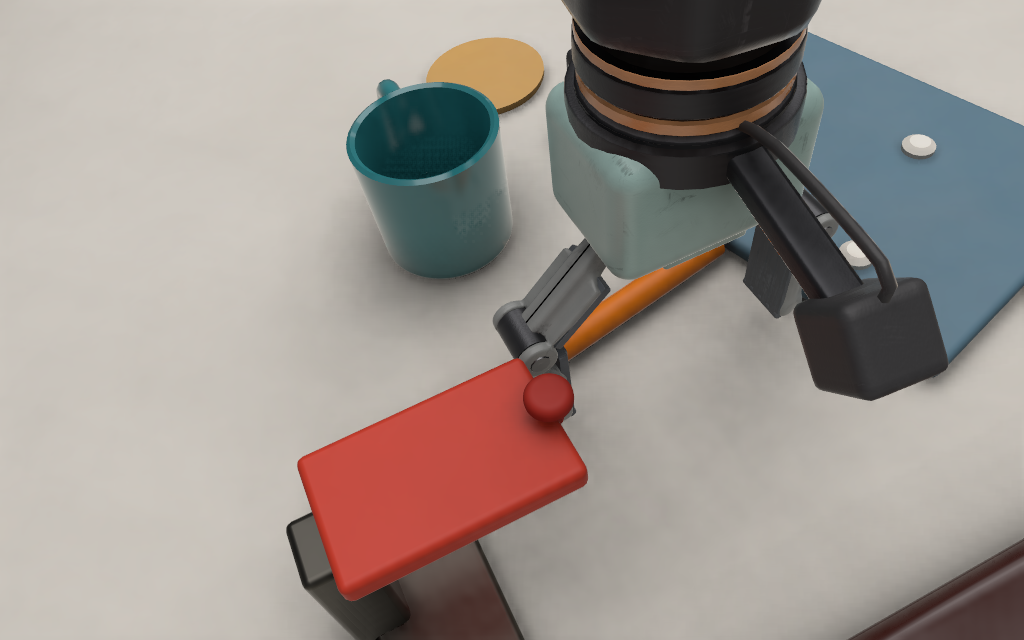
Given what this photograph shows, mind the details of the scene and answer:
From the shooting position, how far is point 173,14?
600 mm

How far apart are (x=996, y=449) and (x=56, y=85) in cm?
60.4

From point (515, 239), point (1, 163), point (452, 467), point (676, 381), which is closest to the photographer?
point (452, 467)

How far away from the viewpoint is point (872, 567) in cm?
29.9

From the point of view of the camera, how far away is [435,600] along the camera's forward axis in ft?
0.991

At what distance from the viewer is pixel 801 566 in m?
0.303

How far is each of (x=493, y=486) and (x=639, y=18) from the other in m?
0.138

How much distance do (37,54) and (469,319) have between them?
42.8 centimetres

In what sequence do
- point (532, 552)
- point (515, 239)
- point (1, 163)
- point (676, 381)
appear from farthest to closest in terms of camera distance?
1. point (1, 163)
2. point (515, 239)
3. point (676, 381)
4. point (532, 552)

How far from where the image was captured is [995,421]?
0.327 metres

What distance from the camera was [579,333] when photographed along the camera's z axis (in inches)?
14.30

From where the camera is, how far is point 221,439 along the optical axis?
0.369 meters

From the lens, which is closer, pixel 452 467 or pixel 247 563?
pixel 452 467

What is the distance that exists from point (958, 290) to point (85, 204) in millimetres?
472

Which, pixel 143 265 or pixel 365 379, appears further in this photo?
pixel 143 265

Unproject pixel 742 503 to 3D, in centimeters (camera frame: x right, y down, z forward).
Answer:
(9.2, 7.3, 32.0)

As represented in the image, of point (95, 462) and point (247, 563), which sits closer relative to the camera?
point (247, 563)

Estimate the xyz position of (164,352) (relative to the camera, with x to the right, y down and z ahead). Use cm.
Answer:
(-17.4, 1.6, 40.5)

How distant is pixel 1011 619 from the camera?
257mm

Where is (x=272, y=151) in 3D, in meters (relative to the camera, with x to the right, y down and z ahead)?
(-0.145, -0.102, 0.489)

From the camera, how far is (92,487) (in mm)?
363

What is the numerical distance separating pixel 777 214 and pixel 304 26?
1.494 ft

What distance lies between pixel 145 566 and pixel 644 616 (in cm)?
20.6
